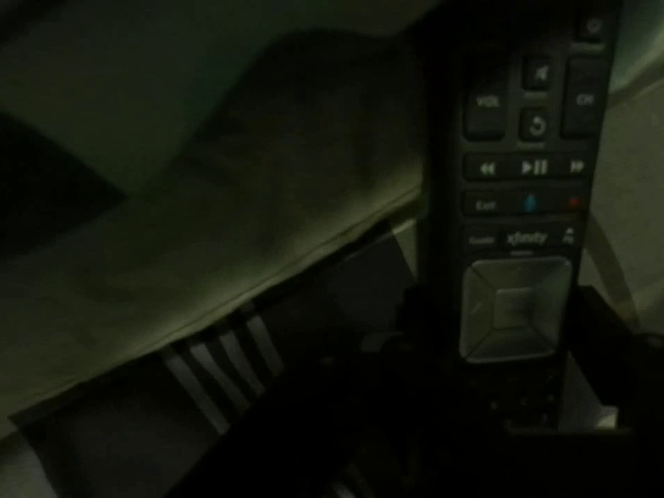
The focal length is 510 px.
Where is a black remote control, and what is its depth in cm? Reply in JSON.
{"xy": [520, 52], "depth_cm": 11.8}
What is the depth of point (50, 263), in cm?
13.6
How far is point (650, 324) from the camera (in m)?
0.221
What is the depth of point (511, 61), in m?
0.119
